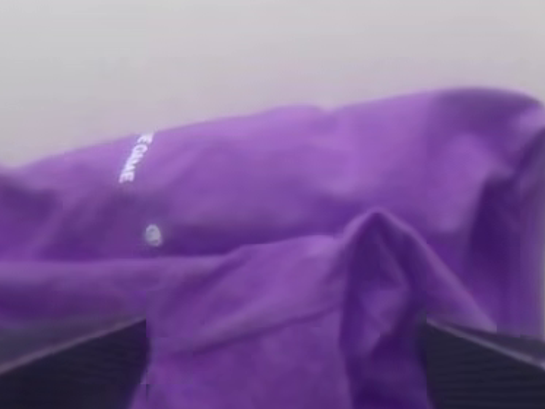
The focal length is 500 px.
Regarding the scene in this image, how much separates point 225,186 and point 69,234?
89mm

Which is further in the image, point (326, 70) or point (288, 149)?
point (326, 70)

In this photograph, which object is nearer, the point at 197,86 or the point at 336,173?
the point at 336,173

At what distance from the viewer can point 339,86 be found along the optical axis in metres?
0.239

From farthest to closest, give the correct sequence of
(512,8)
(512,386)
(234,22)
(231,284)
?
(234,22) > (512,8) > (231,284) > (512,386)

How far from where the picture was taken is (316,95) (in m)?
0.242

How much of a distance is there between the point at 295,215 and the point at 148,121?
124 millimetres

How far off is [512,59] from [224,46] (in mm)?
147

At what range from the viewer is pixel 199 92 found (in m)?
0.260

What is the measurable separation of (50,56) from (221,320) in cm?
21.8

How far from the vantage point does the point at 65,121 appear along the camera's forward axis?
0.285 meters

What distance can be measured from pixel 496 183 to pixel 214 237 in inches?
4.33

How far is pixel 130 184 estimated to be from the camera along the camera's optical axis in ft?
0.695

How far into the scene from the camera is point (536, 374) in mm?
67

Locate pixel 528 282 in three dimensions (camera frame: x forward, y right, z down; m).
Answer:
(0.180, 0.102, 0.031)

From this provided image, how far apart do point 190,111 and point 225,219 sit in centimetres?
9.2

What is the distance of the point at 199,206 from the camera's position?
198mm

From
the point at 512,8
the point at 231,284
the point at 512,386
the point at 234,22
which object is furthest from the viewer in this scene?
the point at 234,22

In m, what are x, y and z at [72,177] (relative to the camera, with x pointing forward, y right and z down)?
(0.228, -0.096, -0.013)

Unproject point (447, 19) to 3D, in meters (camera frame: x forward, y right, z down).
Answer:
(0.224, 0.085, -0.091)

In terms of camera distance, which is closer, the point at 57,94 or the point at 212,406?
the point at 212,406

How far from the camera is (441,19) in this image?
0.225 m

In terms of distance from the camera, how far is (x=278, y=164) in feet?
0.635
